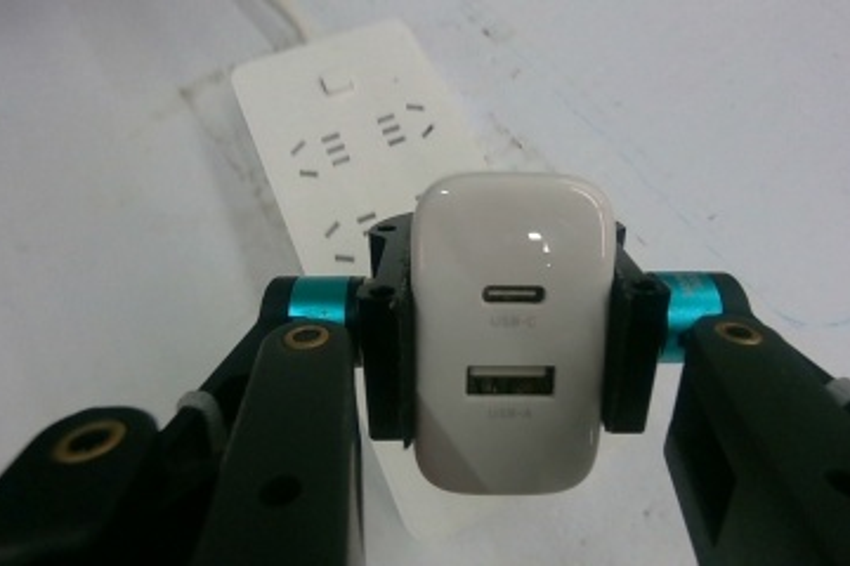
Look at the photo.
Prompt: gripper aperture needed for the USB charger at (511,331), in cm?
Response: Probably around 3.4 centimeters.

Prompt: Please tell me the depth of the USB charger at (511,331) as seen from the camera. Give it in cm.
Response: Close to 9.2 centimeters.

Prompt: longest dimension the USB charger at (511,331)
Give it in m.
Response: It's about 0.061 meters long.

